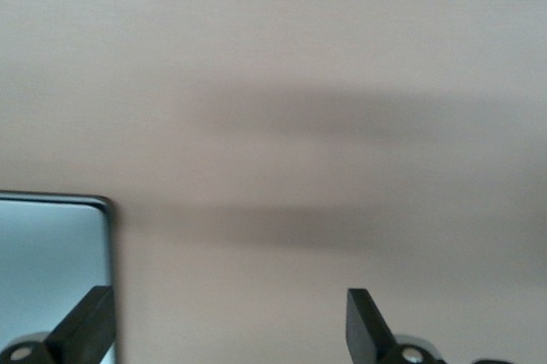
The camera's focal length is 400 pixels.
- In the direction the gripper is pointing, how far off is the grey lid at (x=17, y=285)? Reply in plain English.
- 0.124 meters forward.
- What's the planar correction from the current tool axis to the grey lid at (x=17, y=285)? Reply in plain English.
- Move 0.168 meters left and 0.054 meters down.
